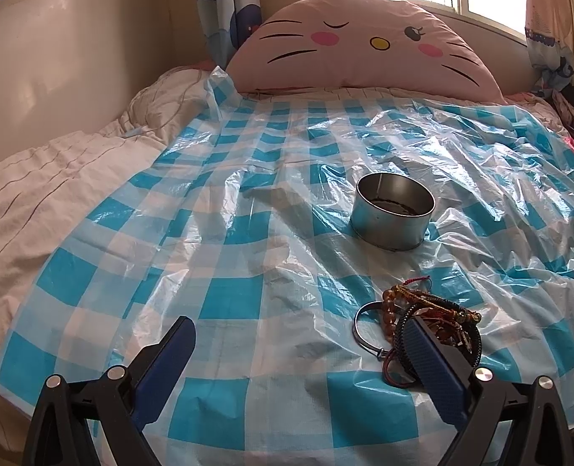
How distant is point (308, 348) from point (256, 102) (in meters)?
0.832

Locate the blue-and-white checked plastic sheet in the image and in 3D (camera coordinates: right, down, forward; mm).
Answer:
(237, 301), at (-46, 63, 231)

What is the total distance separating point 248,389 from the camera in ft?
0.507

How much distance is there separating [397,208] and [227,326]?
259 mm

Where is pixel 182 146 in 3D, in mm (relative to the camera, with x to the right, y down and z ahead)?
(-224, -186, 501)

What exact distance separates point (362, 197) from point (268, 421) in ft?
0.762

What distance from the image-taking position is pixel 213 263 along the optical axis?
0.915 ft

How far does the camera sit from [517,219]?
25.8cm

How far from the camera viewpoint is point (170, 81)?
703 millimetres

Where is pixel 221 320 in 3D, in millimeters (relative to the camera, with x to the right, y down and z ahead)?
(-58, 76, 212)

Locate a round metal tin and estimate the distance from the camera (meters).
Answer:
(392, 217), 0.253 meters

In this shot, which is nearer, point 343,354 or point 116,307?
point 343,354

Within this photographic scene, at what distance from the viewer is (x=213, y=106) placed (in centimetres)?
62.1

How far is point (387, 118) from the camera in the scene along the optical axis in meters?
0.610

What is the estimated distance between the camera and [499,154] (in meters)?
0.438

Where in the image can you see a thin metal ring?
(363, 326)

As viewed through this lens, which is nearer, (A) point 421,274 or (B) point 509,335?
(B) point 509,335

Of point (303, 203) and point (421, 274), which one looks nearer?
point (421, 274)

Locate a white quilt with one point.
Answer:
(27,209)

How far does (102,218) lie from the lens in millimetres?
265

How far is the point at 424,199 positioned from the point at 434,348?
0.849 feet
